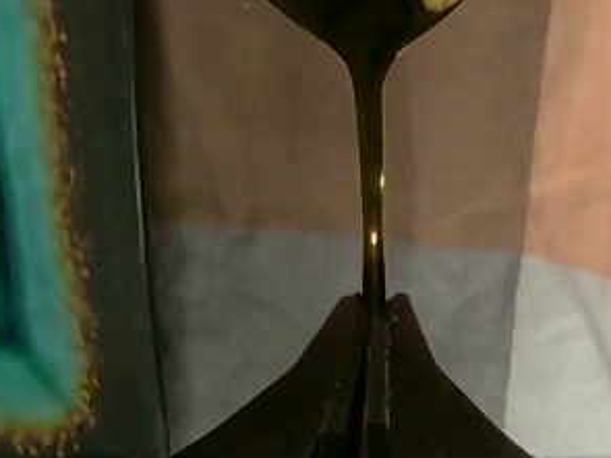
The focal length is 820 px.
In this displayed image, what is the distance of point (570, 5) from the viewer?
0.471ft

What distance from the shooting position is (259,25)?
16.1 centimetres

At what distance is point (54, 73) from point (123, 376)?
0.074 meters

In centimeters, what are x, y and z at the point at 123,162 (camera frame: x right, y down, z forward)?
(-3.6, -1.3, 16.9)

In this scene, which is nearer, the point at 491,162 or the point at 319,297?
the point at 491,162

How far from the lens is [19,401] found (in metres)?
0.213

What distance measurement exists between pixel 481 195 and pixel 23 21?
96 millimetres

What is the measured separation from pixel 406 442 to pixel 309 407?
1.6 cm

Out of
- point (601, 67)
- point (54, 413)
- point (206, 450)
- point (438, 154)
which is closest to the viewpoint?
point (206, 450)

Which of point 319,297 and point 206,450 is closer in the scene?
point 206,450

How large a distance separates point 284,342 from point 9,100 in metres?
0.082

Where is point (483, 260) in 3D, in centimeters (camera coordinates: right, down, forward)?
(3.9, 0.7, 17.7)

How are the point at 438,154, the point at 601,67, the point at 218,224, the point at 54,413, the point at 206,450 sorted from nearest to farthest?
the point at 206,450 → the point at 601,67 → the point at 438,154 → the point at 218,224 → the point at 54,413

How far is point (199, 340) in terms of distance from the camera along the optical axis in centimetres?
20.5

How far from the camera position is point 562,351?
18.1 cm

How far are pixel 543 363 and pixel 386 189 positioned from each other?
0.055 meters

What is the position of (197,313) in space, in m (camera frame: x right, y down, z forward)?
(-0.025, 0.020, 0.201)

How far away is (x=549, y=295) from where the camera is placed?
17.6cm

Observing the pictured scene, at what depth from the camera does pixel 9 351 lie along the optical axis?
0.208 m

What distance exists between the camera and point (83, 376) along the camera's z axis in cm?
20.4

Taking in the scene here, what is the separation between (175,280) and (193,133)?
39 millimetres

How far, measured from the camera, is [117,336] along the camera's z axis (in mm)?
194
